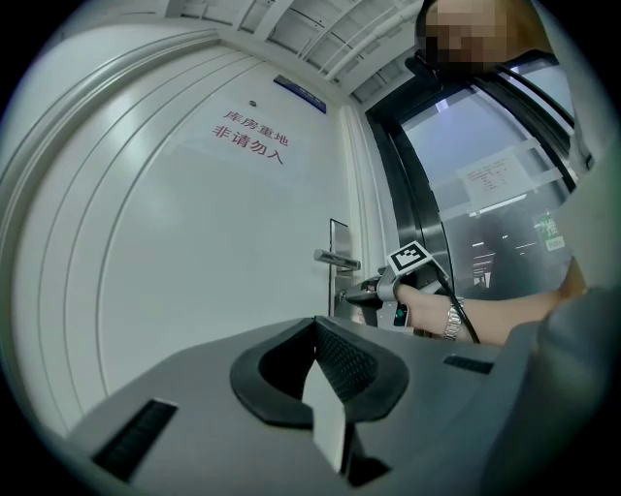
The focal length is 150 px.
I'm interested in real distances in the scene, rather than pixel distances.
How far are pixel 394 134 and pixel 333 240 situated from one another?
108.2 cm

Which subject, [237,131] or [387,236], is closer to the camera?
[237,131]

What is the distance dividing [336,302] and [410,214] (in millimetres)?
588

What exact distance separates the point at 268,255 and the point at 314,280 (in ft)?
0.385

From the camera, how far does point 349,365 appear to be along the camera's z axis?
67 mm

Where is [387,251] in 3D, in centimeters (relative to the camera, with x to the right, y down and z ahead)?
(26.3, 1.6, 47.1)

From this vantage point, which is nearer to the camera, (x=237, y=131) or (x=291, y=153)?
(x=237, y=131)

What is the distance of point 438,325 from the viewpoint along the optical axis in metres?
0.156

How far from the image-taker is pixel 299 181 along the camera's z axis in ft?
1.169

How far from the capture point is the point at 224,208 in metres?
0.236

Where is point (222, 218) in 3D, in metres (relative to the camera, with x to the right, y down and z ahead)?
(-0.155, -0.049, 0.231)

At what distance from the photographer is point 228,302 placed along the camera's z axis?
209 mm

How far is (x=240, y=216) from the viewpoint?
0.824 feet

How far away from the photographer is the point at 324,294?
324 mm

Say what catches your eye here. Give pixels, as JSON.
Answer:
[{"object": "paper notice", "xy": [497, 175]}]

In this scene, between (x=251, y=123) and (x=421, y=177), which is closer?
(x=251, y=123)

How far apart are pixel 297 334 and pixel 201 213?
0.244 meters

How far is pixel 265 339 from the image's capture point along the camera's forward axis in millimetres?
72
